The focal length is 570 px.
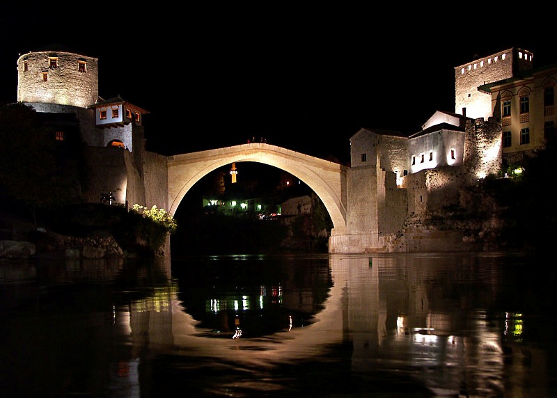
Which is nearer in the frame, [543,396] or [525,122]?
[543,396]

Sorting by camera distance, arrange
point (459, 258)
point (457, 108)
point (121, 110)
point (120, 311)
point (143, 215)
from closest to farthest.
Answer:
point (120, 311), point (459, 258), point (143, 215), point (121, 110), point (457, 108)

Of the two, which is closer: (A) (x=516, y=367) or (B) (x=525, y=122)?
(A) (x=516, y=367)

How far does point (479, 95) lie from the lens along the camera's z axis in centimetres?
5175

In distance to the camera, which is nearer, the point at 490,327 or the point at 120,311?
the point at 490,327

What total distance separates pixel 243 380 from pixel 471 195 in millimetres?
43991

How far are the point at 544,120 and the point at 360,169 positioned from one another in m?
15.3

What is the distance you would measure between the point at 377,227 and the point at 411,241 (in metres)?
3.31

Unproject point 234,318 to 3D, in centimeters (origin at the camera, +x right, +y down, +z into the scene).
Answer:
(-53, 143, 686)

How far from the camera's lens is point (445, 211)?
45.8 meters

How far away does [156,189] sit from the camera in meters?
41.4

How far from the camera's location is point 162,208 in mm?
42500

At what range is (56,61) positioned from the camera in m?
44.6

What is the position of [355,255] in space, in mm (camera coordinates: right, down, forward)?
(5382, 3970, 40125)

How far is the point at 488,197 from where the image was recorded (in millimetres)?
43719

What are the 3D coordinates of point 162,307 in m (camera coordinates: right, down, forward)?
(-1.61, 1.52, 7.98)

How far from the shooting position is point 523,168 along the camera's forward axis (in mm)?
25719

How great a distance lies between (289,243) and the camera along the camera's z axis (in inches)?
2569

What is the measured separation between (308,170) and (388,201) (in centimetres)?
761

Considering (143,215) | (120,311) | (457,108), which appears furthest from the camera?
(457,108)

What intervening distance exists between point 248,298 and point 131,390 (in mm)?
5677

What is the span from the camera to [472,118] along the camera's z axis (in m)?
50.8

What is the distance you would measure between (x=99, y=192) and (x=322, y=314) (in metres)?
30.6
